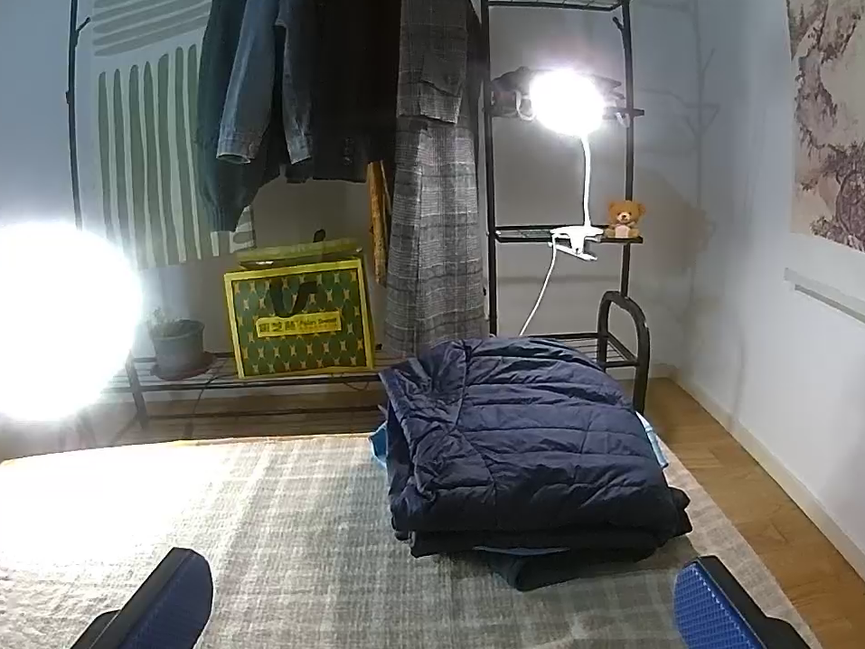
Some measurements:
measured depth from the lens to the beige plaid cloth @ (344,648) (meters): 0.478
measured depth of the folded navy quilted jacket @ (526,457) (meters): 0.576
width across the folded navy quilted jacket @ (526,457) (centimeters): 30.1
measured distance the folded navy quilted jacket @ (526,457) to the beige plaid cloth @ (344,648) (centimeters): 26.5
